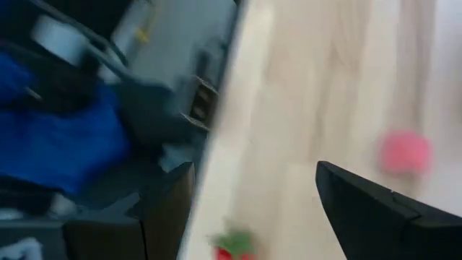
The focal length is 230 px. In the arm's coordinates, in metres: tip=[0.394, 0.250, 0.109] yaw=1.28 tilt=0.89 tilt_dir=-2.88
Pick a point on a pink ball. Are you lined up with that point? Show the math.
Pink ball: pixel (406, 148)
Spot straight below the gripper: (315, 192)
Offset right in the picture ~ 0.068 m
Offset up in the picture ~ 0.024 m
Picture right, in the arm's axes = (cos(yaw), sin(yaw)) = (cos(1.28), sin(1.28)) = (0.287, 0.958)
Picture up, in the arm's axes = (-sin(yaw), cos(yaw)) = (-0.958, 0.287)
Move = offset right * picture right + offset up * picture up = 0.068 * (0.287, 0.958) + 0.024 * (-0.958, 0.287) = (-0.003, 0.072) m
Target = tip + move = (0.394, 0.250) + (-0.003, 0.072) = (0.391, 0.322) m
Distance to move = sqrt((-0.003)**2 + 0.072**2) = 0.072 m
Lined up (within 0.02 m)? 0.072 >= 0.02, so no
